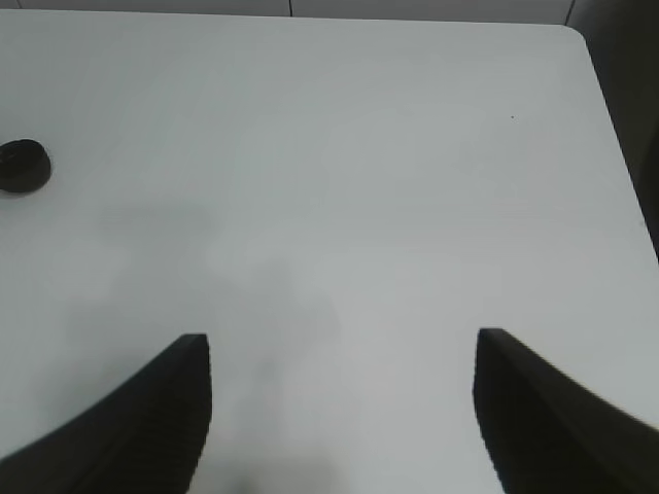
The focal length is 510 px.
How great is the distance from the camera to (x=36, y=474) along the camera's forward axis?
0.215ft

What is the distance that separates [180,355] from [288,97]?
0.45 metres

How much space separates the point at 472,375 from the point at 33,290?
32.1 cm

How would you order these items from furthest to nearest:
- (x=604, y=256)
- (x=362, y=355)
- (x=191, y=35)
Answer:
(x=191, y=35)
(x=604, y=256)
(x=362, y=355)

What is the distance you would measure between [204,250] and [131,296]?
6.3cm

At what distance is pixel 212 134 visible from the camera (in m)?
0.48

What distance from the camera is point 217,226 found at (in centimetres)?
42.2

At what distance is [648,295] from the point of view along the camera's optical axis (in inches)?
15.54

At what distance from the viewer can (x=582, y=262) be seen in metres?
0.41

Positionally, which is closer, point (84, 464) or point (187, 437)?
point (84, 464)

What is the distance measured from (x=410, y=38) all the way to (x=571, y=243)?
0.988ft

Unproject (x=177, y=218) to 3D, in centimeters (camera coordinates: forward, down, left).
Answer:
(42.6, -0.9, 12.5)

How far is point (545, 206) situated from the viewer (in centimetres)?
44.4

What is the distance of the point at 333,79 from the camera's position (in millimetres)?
539

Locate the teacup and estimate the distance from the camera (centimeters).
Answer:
(23, 166), 42.7 centimeters

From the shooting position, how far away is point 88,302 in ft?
1.24

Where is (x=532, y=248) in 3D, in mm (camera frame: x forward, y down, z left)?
(418, 16, -164)

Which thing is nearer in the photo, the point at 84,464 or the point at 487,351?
the point at 84,464
